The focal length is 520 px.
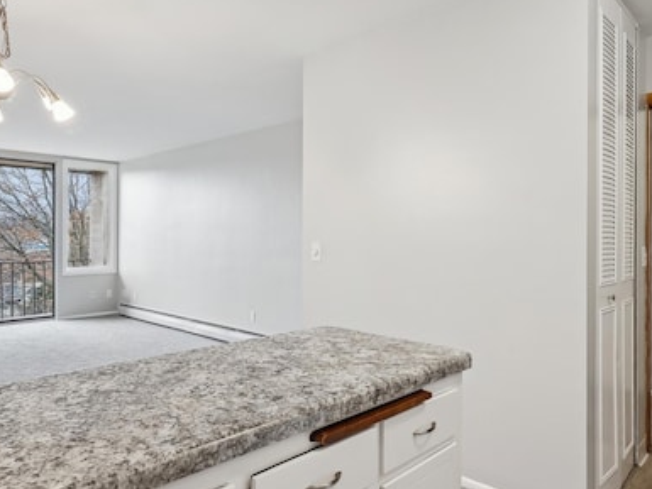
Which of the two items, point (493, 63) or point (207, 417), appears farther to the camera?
point (493, 63)

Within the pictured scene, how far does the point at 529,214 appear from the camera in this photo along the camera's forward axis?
92.9 inches

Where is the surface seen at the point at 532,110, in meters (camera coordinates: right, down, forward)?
(0.93, -0.61, 2.33)

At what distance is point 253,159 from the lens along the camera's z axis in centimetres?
578

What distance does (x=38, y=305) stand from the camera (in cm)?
738

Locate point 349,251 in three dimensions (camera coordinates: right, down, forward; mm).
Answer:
(141, 39, 3119)

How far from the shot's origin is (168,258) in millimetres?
7035

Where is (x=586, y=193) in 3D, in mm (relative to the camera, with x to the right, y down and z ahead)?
(1097, -216, 2188)

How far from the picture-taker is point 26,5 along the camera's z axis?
263 cm

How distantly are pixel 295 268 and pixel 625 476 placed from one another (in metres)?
3.34

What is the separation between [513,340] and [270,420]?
175 centimetres

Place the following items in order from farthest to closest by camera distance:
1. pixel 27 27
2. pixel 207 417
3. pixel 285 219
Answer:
pixel 285 219, pixel 27 27, pixel 207 417

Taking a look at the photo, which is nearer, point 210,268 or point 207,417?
point 207,417

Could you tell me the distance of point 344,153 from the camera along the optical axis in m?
3.14

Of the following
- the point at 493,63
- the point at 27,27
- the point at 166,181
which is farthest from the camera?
the point at 166,181

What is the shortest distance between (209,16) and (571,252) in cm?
220

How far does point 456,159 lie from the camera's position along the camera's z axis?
262cm

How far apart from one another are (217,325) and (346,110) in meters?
3.90

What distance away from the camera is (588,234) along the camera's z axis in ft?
7.25

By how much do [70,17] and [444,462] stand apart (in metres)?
2.87

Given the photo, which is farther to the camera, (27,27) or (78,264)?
(78,264)

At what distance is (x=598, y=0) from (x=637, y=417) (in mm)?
2204

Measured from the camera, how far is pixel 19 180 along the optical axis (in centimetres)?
712
